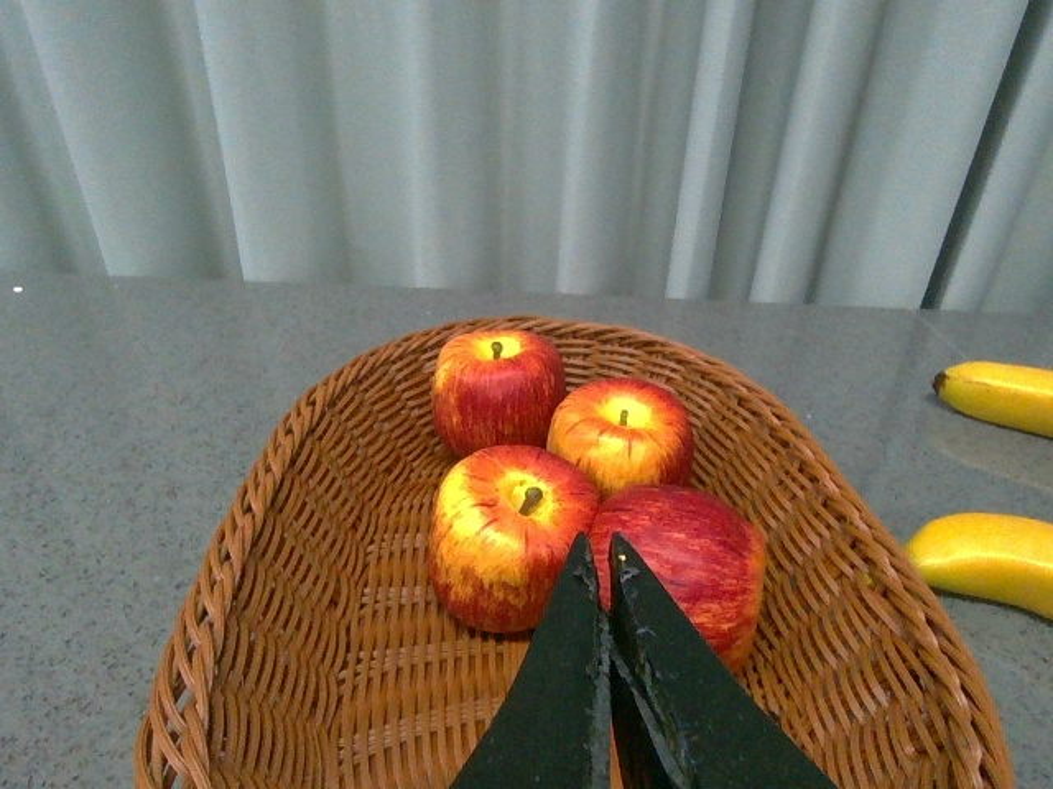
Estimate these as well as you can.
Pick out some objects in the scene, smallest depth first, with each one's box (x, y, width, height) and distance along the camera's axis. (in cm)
- red apple: [589, 485, 176, 186]; 21.2 cm
- brown wicker basket: [135, 317, 877, 472]; 23.7 cm
- red apple: [428, 445, 171, 188]; 23.7 cm
- red apple: [546, 378, 148, 120]; 27.6 cm
- yellow banana: [905, 513, 148, 107]; 28.6 cm
- red apple: [431, 330, 135, 127]; 30.9 cm
- yellow banana: [933, 360, 120, 77]; 41.7 cm

